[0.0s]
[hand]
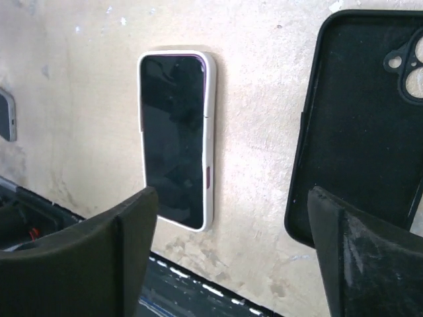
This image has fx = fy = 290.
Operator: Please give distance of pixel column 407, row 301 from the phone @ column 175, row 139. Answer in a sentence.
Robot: Between pixel column 407, row 301 and the phone @ column 175, row 139, the distance is 20.3 cm.
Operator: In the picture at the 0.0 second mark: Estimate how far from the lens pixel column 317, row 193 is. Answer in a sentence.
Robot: Along the camera's viewing axis, pixel column 317, row 193 is 13.2 cm out.
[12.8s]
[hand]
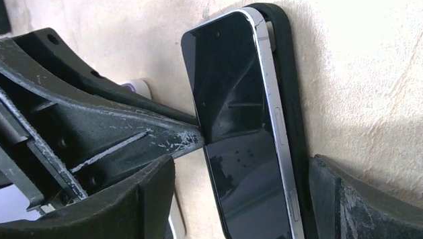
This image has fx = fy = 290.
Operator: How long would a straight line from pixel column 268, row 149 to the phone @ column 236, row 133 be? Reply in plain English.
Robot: Straight-line distance, pixel column 268, row 149 to the phone @ column 236, row 133: 2.3 cm.
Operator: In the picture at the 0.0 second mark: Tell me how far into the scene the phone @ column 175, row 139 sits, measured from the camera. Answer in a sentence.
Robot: The distance between the lens and the phone @ column 175, row 139 is 24.4 cm.
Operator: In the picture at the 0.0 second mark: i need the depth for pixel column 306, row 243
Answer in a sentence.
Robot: The estimated depth of pixel column 306, row 243 from the camera is 19.8 cm.
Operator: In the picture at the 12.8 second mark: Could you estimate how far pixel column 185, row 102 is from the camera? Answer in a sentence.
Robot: The camera sees pixel column 185, row 102 at a depth of 22.0 cm.
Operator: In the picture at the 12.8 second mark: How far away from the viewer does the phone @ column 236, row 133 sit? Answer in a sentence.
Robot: The image puts the phone @ column 236, row 133 at a depth of 15.9 cm.
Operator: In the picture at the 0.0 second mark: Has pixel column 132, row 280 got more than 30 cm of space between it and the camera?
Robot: no
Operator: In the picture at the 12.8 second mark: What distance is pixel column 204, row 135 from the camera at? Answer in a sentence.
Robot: Pixel column 204, row 135 has a depth from the camera of 18.3 cm.
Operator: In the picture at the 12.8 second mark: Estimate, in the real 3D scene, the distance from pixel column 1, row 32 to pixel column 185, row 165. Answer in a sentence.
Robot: The segment joining pixel column 1, row 32 and pixel column 185, row 165 has a length of 48.3 cm.
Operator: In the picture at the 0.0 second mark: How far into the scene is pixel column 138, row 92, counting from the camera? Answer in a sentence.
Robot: Pixel column 138, row 92 sits 25.6 cm from the camera.
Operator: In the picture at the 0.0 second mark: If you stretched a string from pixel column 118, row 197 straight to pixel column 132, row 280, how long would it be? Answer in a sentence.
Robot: As the crow flies, pixel column 118, row 197 to pixel column 132, row 280 is 22.8 cm.
